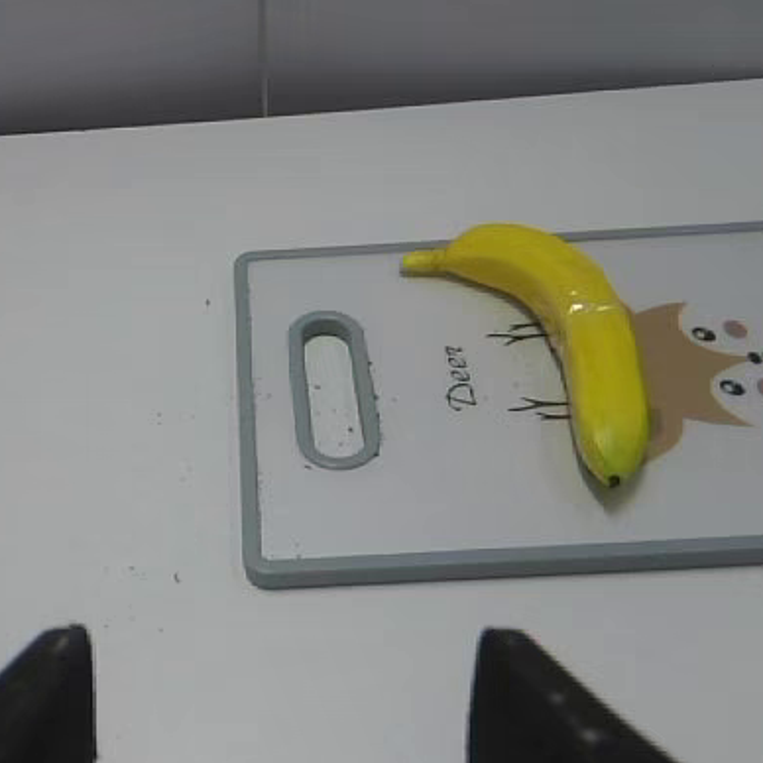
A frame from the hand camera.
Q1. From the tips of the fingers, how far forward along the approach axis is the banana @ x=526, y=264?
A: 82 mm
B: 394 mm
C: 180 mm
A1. B: 394 mm

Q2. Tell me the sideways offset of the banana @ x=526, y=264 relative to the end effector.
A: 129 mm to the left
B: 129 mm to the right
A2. B: 129 mm to the right

